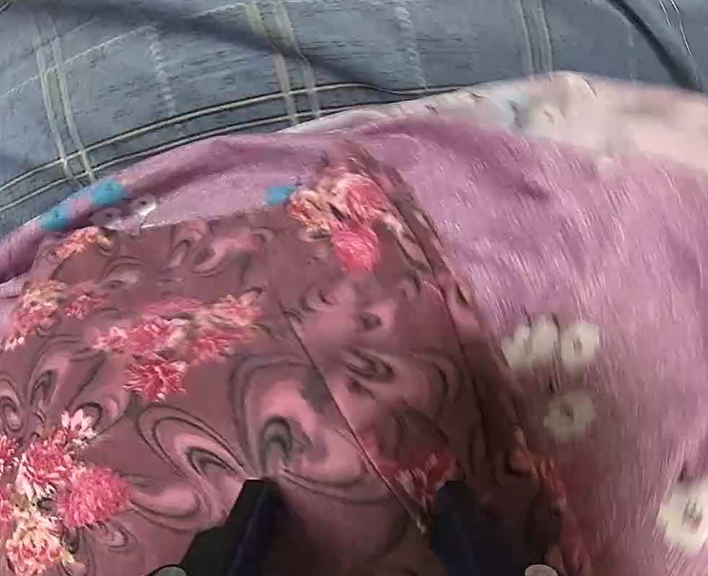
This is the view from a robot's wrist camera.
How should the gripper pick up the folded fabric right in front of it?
Pinch a folded edge gently

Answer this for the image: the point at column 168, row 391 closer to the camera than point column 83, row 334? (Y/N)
Y

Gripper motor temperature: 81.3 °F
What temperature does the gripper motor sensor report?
The gripper motor sensor reports 81.3 °F.

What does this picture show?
A gripper's two dark fingers are over a folded maroon cloth with pink flowers and dark swirls, which lies on a fuzzy purple-pink cloth with white flowers, with a blue checked cloth behind.

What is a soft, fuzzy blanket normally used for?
It is used to keep a person warm, often in bed.

